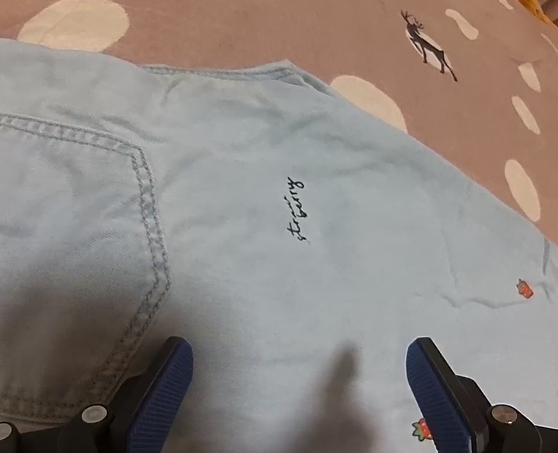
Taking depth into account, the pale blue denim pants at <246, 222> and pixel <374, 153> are 9 cm apart.
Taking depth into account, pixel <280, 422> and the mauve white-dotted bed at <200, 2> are 25 cm apart.
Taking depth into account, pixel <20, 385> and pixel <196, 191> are 10 cm apart.
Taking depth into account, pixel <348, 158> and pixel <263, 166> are 5 cm apart.
